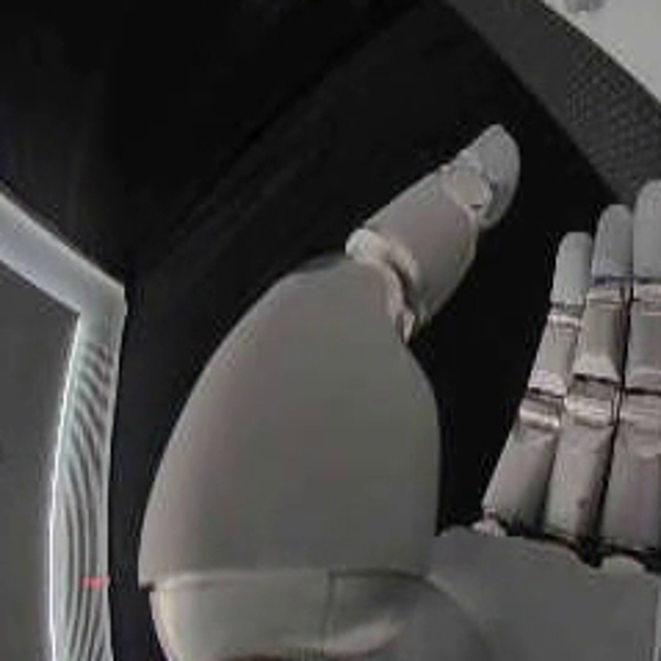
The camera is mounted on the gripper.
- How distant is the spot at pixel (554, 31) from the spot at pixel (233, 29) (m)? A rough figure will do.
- 0.92 meters.
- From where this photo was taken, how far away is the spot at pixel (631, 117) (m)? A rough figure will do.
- 0.17 meters.
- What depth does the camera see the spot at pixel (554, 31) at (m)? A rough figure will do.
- 0.23 meters.
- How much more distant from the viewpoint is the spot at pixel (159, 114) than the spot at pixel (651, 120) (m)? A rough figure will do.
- 0.87 meters.
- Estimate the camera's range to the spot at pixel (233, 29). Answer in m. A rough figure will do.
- 0.90 meters.
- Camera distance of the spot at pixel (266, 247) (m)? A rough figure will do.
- 1.00 meters.
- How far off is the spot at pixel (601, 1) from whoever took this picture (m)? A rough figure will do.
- 0.14 meters.
